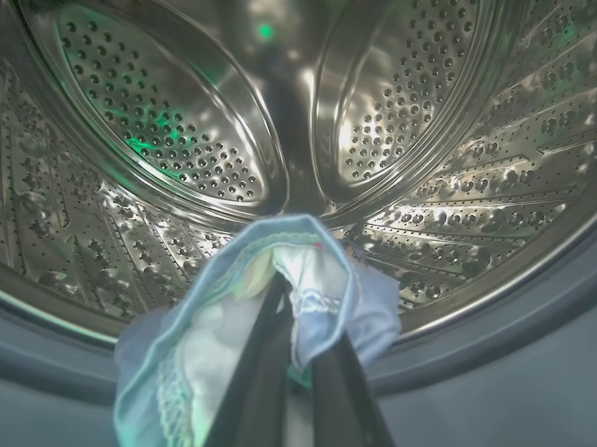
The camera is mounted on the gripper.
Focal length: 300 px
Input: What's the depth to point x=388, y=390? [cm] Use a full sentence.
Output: The camera is separated from point x=388, y=390 by 14.6 cm.
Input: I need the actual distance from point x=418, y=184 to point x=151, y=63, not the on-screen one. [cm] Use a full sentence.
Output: Measured point to point, point x=418, y=184 and point x=151, y=63 are 34.6 cm apart.
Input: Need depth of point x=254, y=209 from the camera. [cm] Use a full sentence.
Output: Looking through the camera, point x=254, y=209 is about 43.8 cm away.
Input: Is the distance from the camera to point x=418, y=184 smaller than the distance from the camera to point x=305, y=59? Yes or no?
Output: No
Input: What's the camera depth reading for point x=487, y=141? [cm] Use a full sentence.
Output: By my estimate, point x=487, y=141 is 32.7 cm from the camera.
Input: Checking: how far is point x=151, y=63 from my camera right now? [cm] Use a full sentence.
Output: The camera's distance to point x=151, y=63 comes out to 34.3 cm.
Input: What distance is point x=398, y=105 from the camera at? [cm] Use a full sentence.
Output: By my estimate, point x=398, y=105 is 37.5 cm from the camera.
